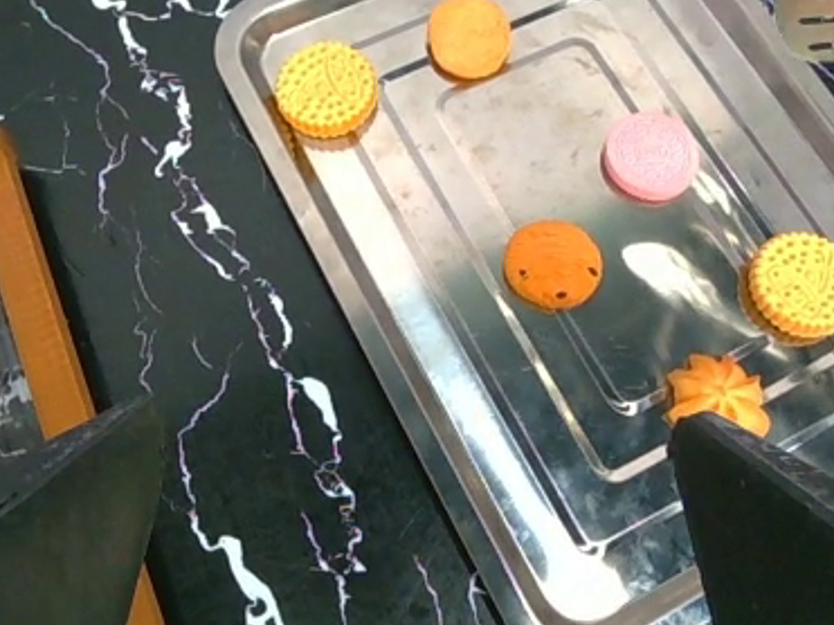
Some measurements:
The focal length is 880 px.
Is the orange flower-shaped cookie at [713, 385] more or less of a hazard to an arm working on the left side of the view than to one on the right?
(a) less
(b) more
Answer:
a
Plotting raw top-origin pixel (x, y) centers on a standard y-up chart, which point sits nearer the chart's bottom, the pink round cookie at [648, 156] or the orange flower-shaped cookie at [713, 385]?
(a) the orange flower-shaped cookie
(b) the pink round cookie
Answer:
b
